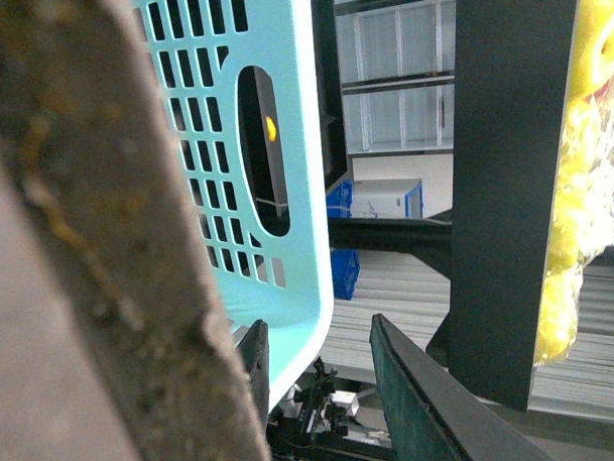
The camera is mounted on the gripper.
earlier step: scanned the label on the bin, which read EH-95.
Operator: Tell me how far into the scene the spot at (4, 252) sits, measured from the camera.
Robot: About 36 mm.
Operator: How far back from the lens is the blurred brown-grey handle at pixel (114, 248)?
Robot: It's 44 mm away.
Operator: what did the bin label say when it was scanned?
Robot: the bin label read EH-95.
Operator: what is distance between the blurred brown-grey handle at pixel (114, 248) and the spot at (267, 285)
Robot: Just about 227 mm.
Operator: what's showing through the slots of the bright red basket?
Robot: the basket is actually a pale teal colour, not red, and what shows through its slots is mostly dark.
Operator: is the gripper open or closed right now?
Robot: it's open
Operator: Compute the depth of the spot at (267, 285) in camera coordinates.
Robot: The camera is 268 mm from the spot at (267, 285).
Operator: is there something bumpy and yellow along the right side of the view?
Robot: yes, there's a bumpy yellow thing at the right edge.
